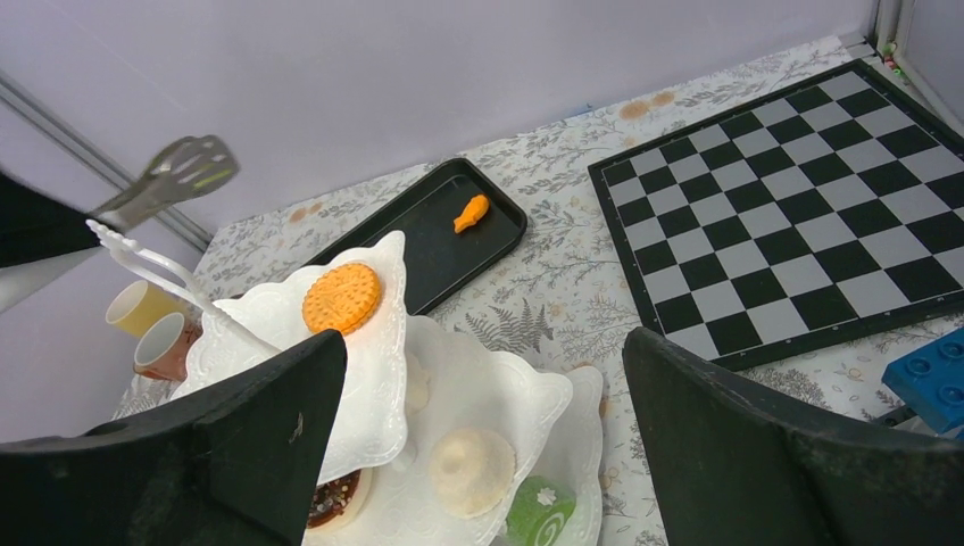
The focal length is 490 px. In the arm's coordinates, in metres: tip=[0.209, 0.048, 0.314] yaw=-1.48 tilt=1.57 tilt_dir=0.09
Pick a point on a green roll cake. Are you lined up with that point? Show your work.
Green roll cake: at (543, 505)
Going straight down, the gripper lands at: (655, 539)
Offset right in the picture ≈ -0.074 m
Offset up in the picture ≈ 0.025 m
Picture right, in the arm's axes = (cos(yaw), sin(yaw)) = (cos(-1.48), sin(-1.48)) = (0.091, -0.996)
Picture up, in the arm's axes = (-sin(yaw), cos(yaw)) = (0.996, 0.091)
Move = offset right * picture right + offset up * picture up = -0.074 * (0.091, -0.996) + 0.025 * (0.996, 0.091) = (0.018, 0.076) m
Goal = tip + move = (0.209, 0.048) + (0.018, 0.076) = (0.227, 0.124) m
Length of the move = sqrt(0.018^2 + 0.076^2) = 0.078 m
Lined up (within 0.02 m)? 0.078 >= 0.02, so no
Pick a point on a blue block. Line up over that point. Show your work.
Blue block: at (925, 374)
Going straight down, the gripper lands at: (655, 539)
Offset right in the picture ≈ 0.151 m
Offset up in the picture ≈ 0.025 m
Picture right, in the arm's axes = (cos(yaw), sin(yaw)) = (cos(-1.48), sin(-1.48)) = (0.091, -0.996)
Picture up, in the arm's axes = (-sin(yaw), cos(yaw)) = (0.996, 0.091)
Move = offset right * picture right + offset up * picture up = 0.151 * (0.091, -0.996) + 0.025 * (0.996, 0.091) = (0.039, -0.148) m
Goal = tip + move = (0.209, 0.048) + (0.039, -0.148) = (0.248, -0.100) m
Length of the move = sqrt(0.039^2 + (-0.148)^2) = 0.153 m
Lined up before moving (within 0.02 m)? 0.153 >= 0.02, so no
